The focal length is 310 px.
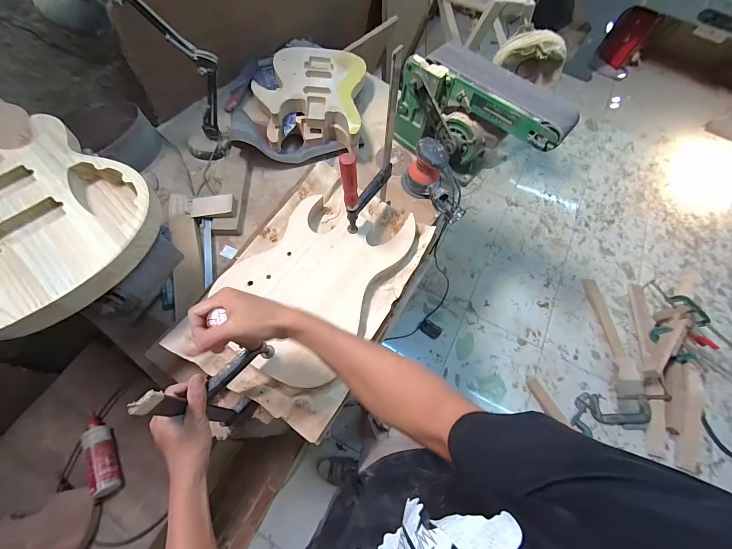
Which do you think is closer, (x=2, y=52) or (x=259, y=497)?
(x=2, y=52)

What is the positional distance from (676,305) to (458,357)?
1164 millimetres

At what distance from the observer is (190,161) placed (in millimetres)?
939

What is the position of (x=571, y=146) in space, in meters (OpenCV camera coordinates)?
(1.325, -0.828, 1.997)

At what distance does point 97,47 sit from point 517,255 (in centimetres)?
185.1

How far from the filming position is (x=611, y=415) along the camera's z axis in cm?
137.4

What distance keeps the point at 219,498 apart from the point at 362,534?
1060 millimetres

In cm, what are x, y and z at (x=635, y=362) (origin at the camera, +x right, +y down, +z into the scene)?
(127.7, 41.6, 147.0)

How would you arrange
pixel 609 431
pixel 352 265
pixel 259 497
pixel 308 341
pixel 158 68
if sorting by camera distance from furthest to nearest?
pixel 609 431 → pixel 259 497 → pixel 158 68 → pixel 352 265 → pixel 308 341

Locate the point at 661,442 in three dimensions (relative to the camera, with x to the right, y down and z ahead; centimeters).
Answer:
(131.7, 75.0, 138.1)

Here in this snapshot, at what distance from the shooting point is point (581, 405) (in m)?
1.40

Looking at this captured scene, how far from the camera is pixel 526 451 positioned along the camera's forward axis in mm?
264

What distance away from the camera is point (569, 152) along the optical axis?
199.0cm

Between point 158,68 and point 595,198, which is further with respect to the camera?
point 595,198

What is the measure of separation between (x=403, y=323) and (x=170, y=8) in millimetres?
1399

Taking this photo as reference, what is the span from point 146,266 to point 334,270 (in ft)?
1.06

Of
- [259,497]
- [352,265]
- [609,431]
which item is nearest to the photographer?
[352,265]

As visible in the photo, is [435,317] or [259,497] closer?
[259,497]

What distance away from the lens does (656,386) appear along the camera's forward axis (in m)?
1.39

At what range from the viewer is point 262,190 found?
91.3 centimetres

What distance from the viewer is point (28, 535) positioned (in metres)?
0.82

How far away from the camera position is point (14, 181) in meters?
0.51

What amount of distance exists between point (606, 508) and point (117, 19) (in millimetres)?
1216
